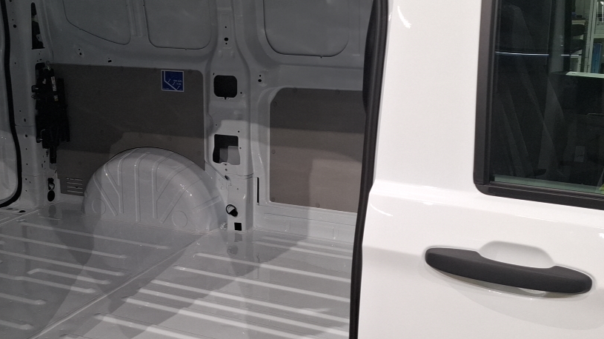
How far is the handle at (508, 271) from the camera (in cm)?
114.6
